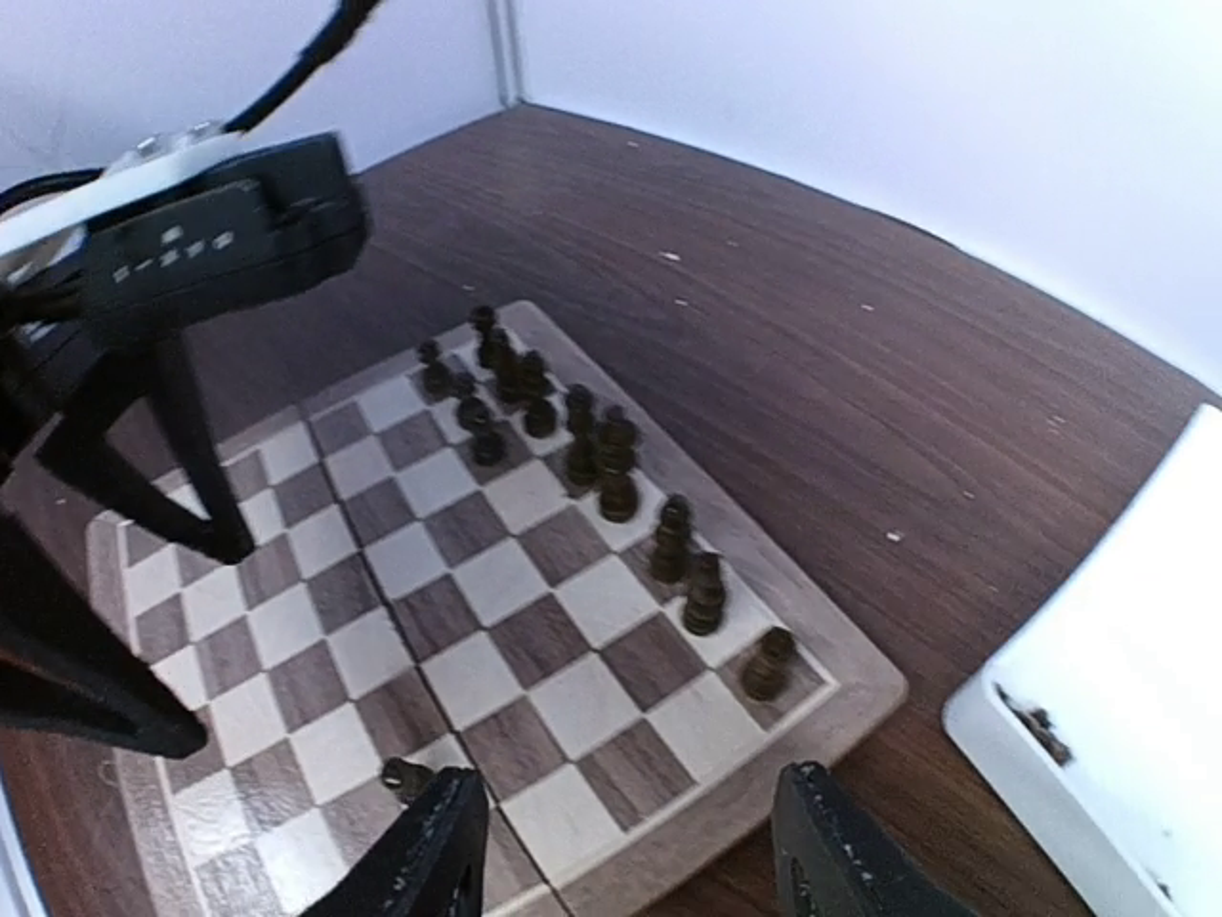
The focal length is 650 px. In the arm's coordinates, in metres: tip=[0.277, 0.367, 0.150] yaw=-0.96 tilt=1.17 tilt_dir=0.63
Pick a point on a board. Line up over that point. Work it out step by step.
Board: at (434, 610)
Where the gripper would land: (650, 872)
Gap right in the image ~ -0.081 m
Gap up in the image ~ 0.097 m
Image right, in the arm's axes = (cos(yaw), sin(yaw)) = (cos(-0.96), sin(-0.96)) = (0.574, -0.819)
Image up, in the arm's axes = (-sin(yaw), cos(yaw)) = (0.819, 0.574)
Move = gap right * image right + gap up * image up = -0.081 * (0.574, -0.819) + 0.097 * (0.819, 0.574) = (0.033, 0.122) m
Goal = tip + move = (0.277, 0.367) + (0.033, 0.122) = (0.310, 0.489) m
Length of the move = sqrt(0.033**2 + 0.122**2) = 0.126 m
Already lined up (within 0.02 m)? 0.126 >= 0.02, so no
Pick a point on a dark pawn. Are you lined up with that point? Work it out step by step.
Dark pawn: at (707, 591)
Where the gripper would land: (650, 872)
Gap right in the image ~ 0.022 m
Gap up in the image ~ 0.086 m
Image right, in the arm's axes = (cos(yaw), sin(yaw)) = (cos(-0.96), sin(-0.96)) = (0.574, -0.819)
Image up, in the arm's axes = (-sin(yaw), cos(yaw)) = (0.819, 0.574)
Move = gap right * image right + gap up * image up = 0.022 * (0.574, -0.819) + 0.086 * (0.819, 0.574) = (0.083, 0.031) m
Goal = tip + move = (0.277, 0.367) + (0.083, 0.031) = (0.360, 0.398) m
Length of the move = sqrt(0.083**2 + 0.031**2) = 0.089 m
Lined up (within 0.02 m)? 0.089 >= 0.02, so no
